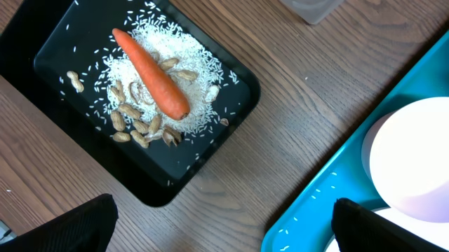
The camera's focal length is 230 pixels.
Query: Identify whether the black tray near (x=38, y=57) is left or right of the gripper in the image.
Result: Confirmed: left.
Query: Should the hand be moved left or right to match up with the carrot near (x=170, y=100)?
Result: It's left for the carrot near (x=170, y=100).
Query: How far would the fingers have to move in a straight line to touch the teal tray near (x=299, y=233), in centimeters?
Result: About 22.5 cm from the teal tray near (x=299, y=233).
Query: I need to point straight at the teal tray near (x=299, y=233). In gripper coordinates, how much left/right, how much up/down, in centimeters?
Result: Shift 9.2 cm right and 16.6 cm down.
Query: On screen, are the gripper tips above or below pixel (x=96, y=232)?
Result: In the image, the gripper tips are above pixel (x=96, y=232).
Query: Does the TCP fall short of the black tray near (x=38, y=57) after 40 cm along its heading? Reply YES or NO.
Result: NO
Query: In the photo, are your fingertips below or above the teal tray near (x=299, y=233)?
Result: The fingertips appear above the teal tray near (x=299, y=233) in the photo.
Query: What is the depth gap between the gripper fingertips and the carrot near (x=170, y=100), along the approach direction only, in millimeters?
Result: The carrot near (x=170, y=100): 158 mm.
